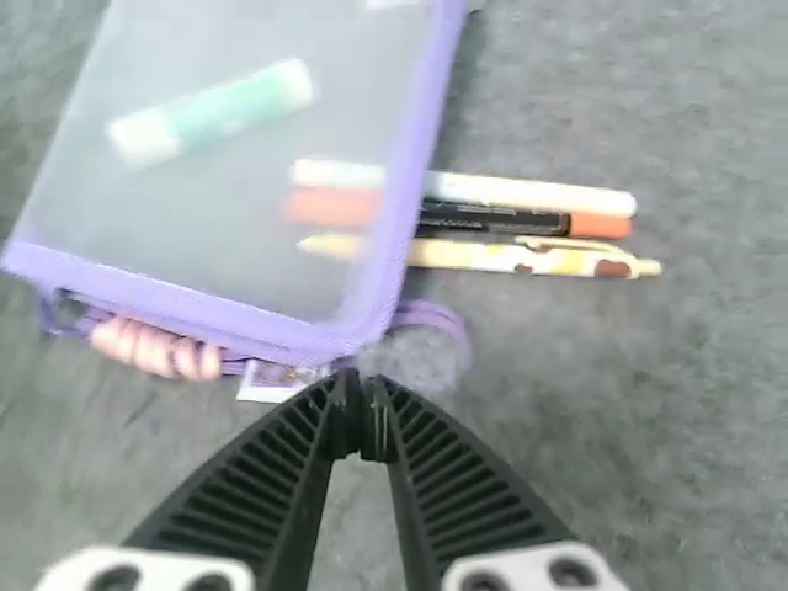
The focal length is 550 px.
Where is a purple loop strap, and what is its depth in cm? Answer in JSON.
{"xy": [434, 329], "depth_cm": 21.8}
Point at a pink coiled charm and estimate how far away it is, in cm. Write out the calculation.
Position in the image: (155, 347)
Edge pixels: (91, 331), (221, 371)
Span in the image = sqrt((221 - 91)**2 + (371 - 331)**2) = 136 px
Physical span ~ 4.9 cm
Depth = focal length * physical span / span in the image = 550 * 4.9 / 136 = 19.8 cm
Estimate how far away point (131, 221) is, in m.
0.224
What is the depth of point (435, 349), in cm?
21.5
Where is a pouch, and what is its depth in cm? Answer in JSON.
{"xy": [246, 186], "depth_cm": 23.5}
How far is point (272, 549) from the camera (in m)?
0.080
